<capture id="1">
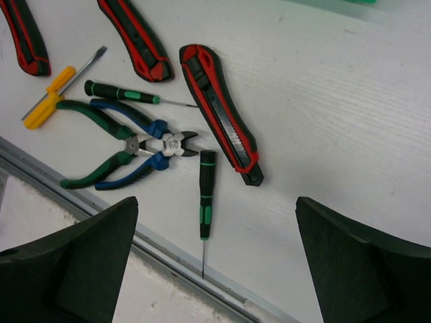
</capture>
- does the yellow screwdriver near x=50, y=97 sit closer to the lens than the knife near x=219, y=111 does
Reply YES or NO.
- NO
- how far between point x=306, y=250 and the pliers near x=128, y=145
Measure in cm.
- 23.4 cm
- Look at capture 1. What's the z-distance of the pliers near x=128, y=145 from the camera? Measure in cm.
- 30.2 cm
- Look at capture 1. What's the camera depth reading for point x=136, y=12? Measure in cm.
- 28.4 cm
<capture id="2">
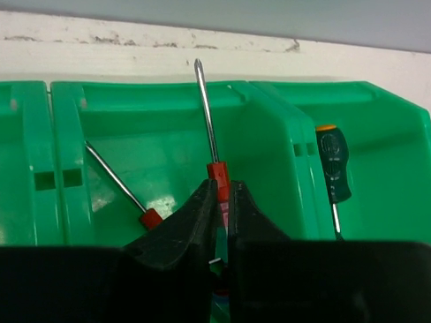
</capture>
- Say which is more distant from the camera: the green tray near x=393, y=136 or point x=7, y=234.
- the green tray near x=393, y=136
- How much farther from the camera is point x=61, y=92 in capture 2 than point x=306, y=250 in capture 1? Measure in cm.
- 3.6 cm
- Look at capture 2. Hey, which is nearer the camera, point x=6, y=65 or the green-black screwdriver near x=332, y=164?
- point x=6, y=65
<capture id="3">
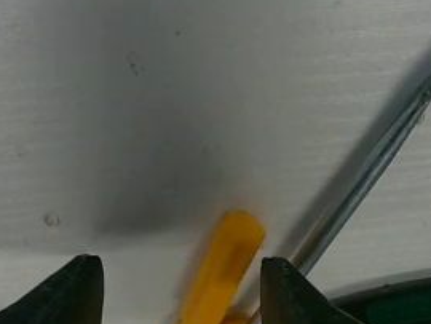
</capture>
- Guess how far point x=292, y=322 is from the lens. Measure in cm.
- 9.8 cm
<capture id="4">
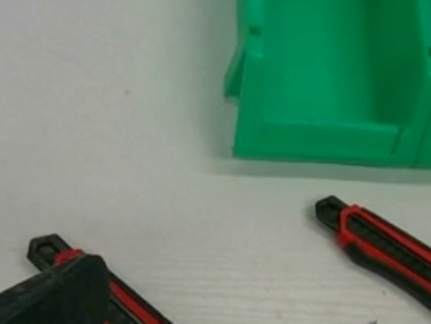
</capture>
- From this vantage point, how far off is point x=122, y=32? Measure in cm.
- 44.0 cm
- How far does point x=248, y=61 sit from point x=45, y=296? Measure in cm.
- 25.8 cm
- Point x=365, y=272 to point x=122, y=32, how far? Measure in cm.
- 22.0 cm
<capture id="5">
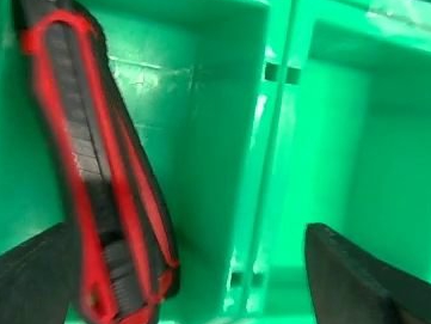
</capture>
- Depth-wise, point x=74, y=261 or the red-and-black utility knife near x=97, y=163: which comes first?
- point x=74, y=261
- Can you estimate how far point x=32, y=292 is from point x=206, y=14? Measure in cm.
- 14.3 cm
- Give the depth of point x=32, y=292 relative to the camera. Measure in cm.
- 10.8 cm
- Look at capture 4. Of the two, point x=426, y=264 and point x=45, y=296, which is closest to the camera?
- point x=45, y=296
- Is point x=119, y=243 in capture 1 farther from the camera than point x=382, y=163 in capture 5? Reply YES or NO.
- NO
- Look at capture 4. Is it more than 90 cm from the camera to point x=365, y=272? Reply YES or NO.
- NO
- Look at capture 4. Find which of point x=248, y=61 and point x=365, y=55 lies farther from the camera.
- point x=365, y=55
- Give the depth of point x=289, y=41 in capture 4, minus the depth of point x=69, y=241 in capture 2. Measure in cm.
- 32.5 cm
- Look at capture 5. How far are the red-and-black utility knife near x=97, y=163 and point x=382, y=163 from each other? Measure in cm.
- 17.8 cm
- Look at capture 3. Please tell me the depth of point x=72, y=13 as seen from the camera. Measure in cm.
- 11.5 cm
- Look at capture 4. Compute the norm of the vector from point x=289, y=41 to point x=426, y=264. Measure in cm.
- 18.0 cm
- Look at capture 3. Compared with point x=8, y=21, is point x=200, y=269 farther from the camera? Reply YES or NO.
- YES
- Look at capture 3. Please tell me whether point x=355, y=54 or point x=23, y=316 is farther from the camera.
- point x=355, y=54
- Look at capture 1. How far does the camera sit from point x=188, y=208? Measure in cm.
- 29.7 cm
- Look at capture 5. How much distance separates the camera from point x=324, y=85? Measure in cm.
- 28.8 cm
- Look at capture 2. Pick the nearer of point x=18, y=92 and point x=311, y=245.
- point x=311, y=245
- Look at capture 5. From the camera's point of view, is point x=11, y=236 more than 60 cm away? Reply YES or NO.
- NO
